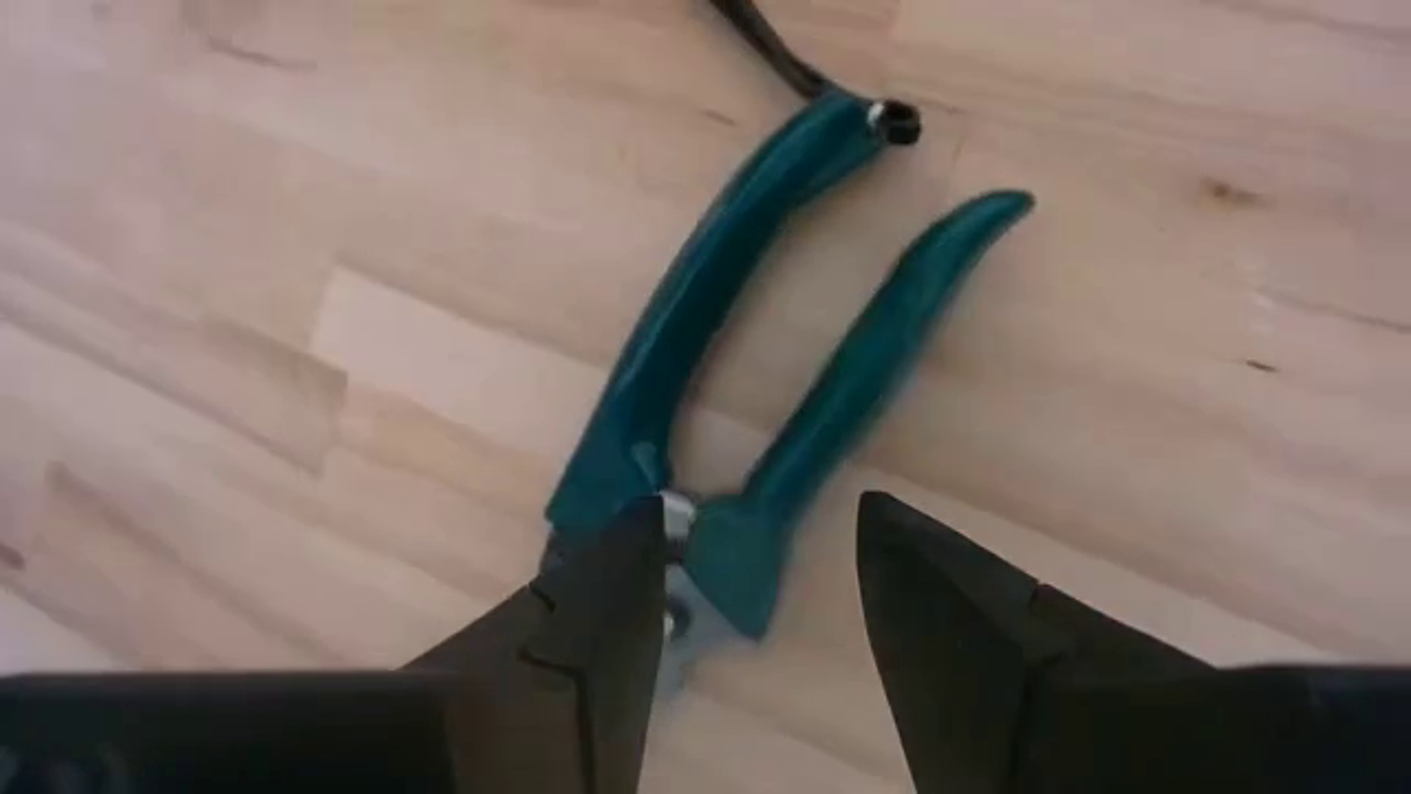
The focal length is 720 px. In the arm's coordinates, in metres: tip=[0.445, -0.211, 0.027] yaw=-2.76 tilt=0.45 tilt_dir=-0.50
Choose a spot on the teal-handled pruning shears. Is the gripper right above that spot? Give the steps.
Teal-handled pruning shears: pixel (852, 391)
Going straight down, the gripper lands at: (792, 501)
Error right in the picture ~ 0.011 m
Error up in the picture ~ 0.020 m
Picture right, in the arm's axes = (cos(yaw), sin(yaw)) = (cos(-2.76), sin(-2.76)) = (-0.928, -0.372)
Picture up, in the arm's axes = (-sin(yaw), cos(yaw)) = (0.372, -0.928)
Move = error right * picture right + error up * picture up = 0.011 * (-0.928, -0.372) + 0.020 * (0.372, -0.928) = (-0.003, -0.023) m
New position = tip + move = (0.445, -0.211) + (-0.003, -0.023) = (0.442, -0.234) m
Distance to move = sqrt((-0.003)**2 + (-0.023)**2) = 0.023 m
Lined up (within 0.02 m)? 0.023 >= 0.02, so no
